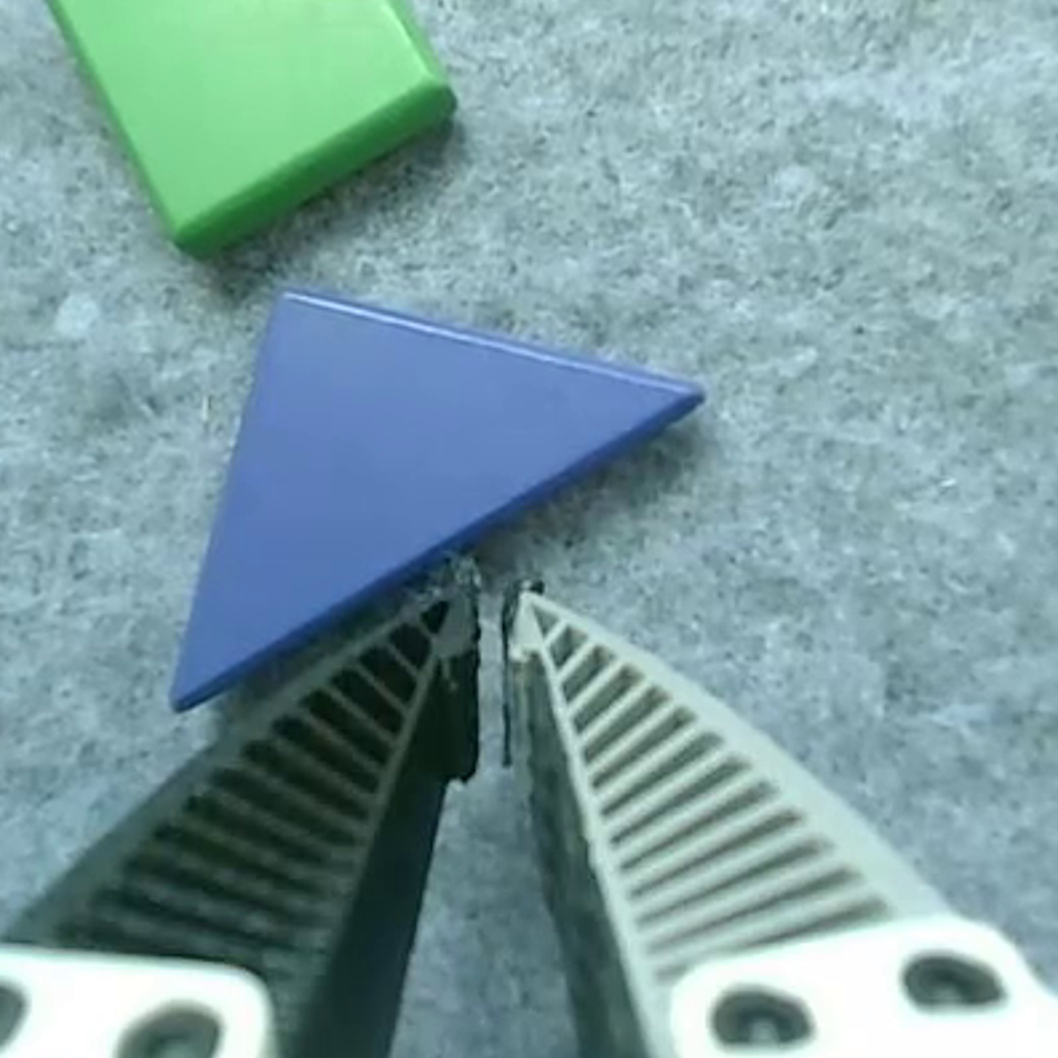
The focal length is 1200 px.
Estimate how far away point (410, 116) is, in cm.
13.4
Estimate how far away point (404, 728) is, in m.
0.10
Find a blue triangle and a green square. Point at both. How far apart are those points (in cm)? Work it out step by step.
Blue triangle: pixel (399, 431), depth ≈ 12.7 cm
Green square: pixel (257, 57), depth ≈ 13.4 cm
Offset across the image ≈ 4.5 cm
Depth offset = 13.4 − 12.7 = 0.7 cm
Straight-line distance = √(offset across the image² + depth offset²) = √(4.5² + 0.7²) = 4.6 cm
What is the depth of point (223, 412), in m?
0.14
